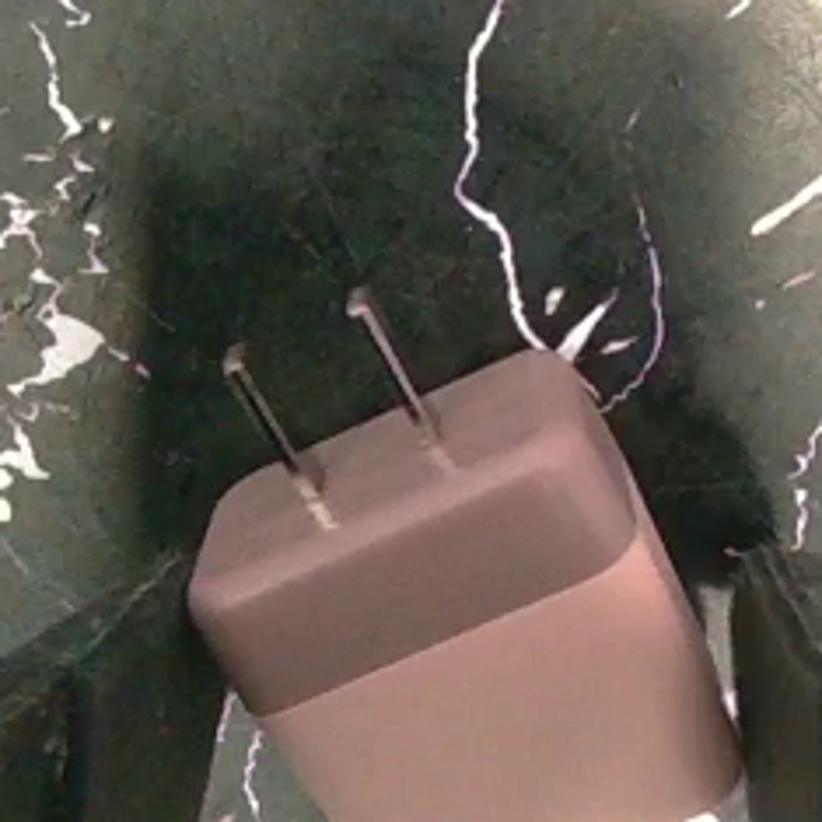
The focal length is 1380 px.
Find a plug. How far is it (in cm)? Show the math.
Position in the image: (438, 606)
Opposite edges: (235, 687), (642, 501)
Size in pixels = sqrt((642 - 235)**2 + (687 - 501)**2) = 447 px
Actual size ~ 4.2 cm
Distance from the camera = focal length * actual size / size in pixels = 1380 * 4.2 / 447 = 13.0 cm
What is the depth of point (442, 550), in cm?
12.4
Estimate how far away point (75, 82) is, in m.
0.13
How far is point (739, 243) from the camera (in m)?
0.14
